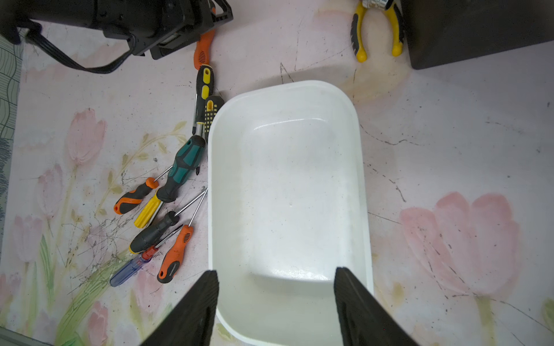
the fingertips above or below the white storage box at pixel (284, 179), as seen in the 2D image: below
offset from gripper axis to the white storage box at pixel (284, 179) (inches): 0.5 to the right / 1.6 down
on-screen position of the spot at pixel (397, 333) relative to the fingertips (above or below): below
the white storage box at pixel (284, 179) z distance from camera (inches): 10.4
